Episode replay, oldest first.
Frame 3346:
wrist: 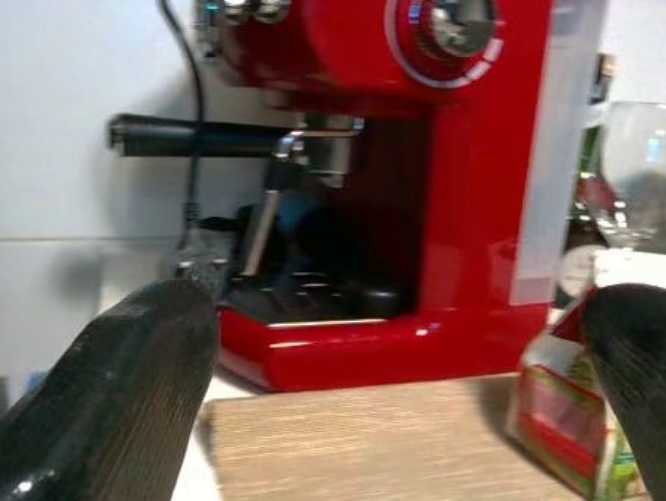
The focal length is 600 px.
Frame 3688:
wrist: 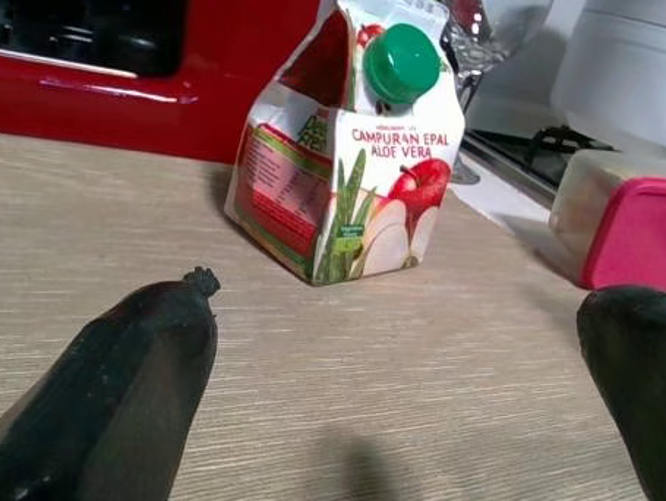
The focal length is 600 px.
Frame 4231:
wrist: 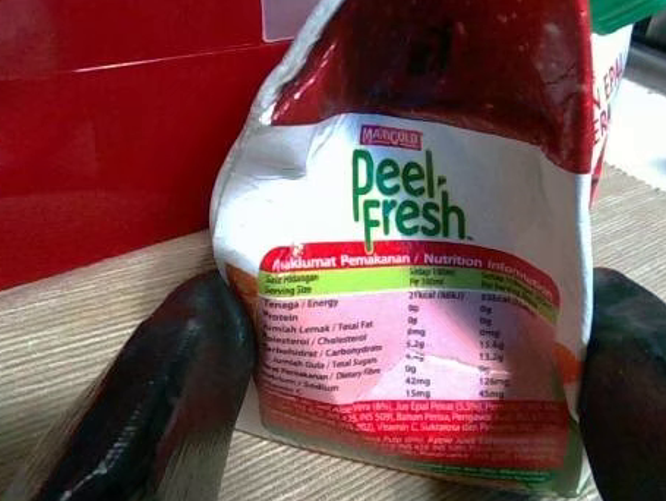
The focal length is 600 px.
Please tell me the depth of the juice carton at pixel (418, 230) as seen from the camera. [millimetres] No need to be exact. 93 mm
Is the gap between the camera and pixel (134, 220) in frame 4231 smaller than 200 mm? yes
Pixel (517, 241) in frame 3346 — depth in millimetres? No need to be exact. 389 mm
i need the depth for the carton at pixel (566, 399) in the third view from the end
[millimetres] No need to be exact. 297 mm
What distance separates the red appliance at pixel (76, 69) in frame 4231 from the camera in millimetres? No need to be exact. 110 mm
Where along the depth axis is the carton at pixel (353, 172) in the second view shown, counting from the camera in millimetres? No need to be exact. 220 mm
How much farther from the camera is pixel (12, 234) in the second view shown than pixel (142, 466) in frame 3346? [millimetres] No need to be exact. 137 mm
